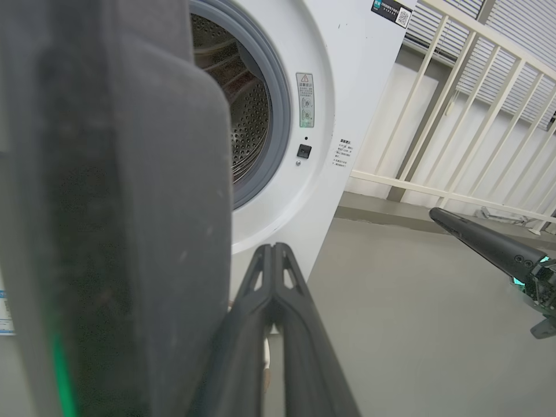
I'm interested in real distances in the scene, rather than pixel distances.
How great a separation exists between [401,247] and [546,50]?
1008mm

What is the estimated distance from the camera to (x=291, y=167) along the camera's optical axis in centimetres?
48.3

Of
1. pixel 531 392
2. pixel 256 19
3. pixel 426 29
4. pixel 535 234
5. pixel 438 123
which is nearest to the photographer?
pixel 256 19

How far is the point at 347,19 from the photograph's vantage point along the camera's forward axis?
1.228 ft

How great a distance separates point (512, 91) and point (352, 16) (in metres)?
1.290

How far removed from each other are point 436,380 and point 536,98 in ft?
4.433

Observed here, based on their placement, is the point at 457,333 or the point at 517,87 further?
the point at 517,87

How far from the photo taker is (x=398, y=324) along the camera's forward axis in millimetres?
833

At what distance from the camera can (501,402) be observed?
67.4 cm

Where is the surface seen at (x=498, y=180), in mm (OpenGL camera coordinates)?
(1169, 146, -1478)

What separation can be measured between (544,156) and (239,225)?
5.908ft

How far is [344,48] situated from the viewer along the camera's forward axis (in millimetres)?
392

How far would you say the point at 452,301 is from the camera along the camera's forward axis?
3.314 feet

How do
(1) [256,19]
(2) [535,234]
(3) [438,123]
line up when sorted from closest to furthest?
(1) [256,19], (3) [438,123], (2) [535,234]

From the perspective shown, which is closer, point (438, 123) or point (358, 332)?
point (358, 332)

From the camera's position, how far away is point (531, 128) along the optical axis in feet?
4.372

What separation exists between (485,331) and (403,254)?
0.407 m

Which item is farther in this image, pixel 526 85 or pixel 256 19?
pixel 526 85

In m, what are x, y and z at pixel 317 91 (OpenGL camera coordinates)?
(0.058, 0.179, -0.427)

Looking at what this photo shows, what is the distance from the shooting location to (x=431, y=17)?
953 mm

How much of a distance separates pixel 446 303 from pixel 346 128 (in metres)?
0.852

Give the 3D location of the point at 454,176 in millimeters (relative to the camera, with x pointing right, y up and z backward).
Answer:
(897, 164, -1433)

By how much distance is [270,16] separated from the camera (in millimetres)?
363
